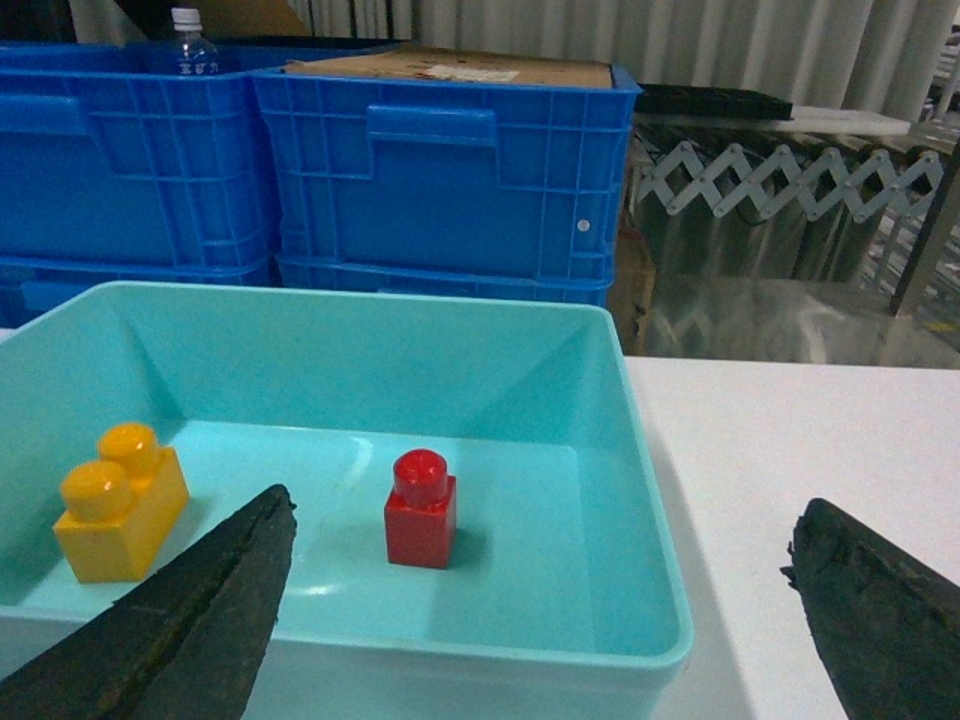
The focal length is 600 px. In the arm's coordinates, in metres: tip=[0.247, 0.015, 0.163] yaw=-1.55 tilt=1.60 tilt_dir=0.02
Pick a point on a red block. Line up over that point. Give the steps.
Red block: at (422, 510)
Spot straight below the gripper: below the picture
Gap right in the picture ≈ -0.042 m
Gap up in the picture ≈ 0.143 m
Picture right, in the arm's axes = (cos(yaw), sin(yaw)) = (cos(-1.55), sin(-1.55)) = (0.021, -1.000)
Picture up, in the arm's axes = (-sin(yaw), cos(yaw)) = (1.000, 0.021)
Move = gap right × picture right + gap up × picture up = -0.042 × (0.021, -1.000) + 0.143 × (1.000, 0.021) = (0.142, 0.045) m
Goal = tip + move = (0.247, 0.015) + (0.142, 0.045) = (0.389, 0.060) m
Length of the move = √(0.142² + 0.045²) = 0.149 m
Lined up before the move (within 0.02 m)? 0.149 ≥ 0.02, so no
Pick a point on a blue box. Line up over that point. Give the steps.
Blue box: at (644, 495)
Spot straight below the gripper: below the picture
Gap right in the picture ≈ 0.047 m
Gap up in the picture ≈ 0.096 m
Picture right, in the arm's axes = (cos(yaw), sin(yaw)) = (cos(-1.55), sin(-1.55)) = (0.021, -1.000)
Picture up, in the arm's axes = (-sin(yaw), cos(yaw)) = (1.000, 0.021)
Move = gap right × picture right + gap up × picture up = 0.047 × (0.021, -1.000) + 0.096 × (1.000, 0.021) = (0.097, -0.045) m
Goal = tip + move = (0.247, 0.015) + (0.097, -0.045) = (0.344, -0.030) m
Length of the move = √(0.097² + (-0.045)²) = 0.107 m
Lined up before the move (within 0.02 m)? 0.107 ≥ 0.02, so no
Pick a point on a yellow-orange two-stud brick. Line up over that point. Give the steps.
Yellow-orange two-stud brick: at (120, 501)
Spot straight below the gripper: below the picture
Gap right in the picture ≈ -0.180 m
Gap up in the picture ≈ 0.133 m
Picture right, in the arm's axes = (cos(yaw), sin(yaw)) = (cos(-1.55), sin(-1.55)) = (0.021, -1.000)
Picture up, in the arm's axes = (-sin(yaw), cos(yaw)) = (1.000, 0.021)
Move = gap right × picture right + gap up × picture up = -0.180 × (0.021, -1.000) + 0.133 × (1.000, 0.021) = (0.129, 0.183) m
Goal = tip + move = (0.247, 0.015) + (0.129, 0.183) = (0.376, 0.198) m
Length of the move = √(0.129² + 0.183²) = 0.224 m
Lined up before the move (within 0.02 m)? 0.224 ≥ 0.02, so no
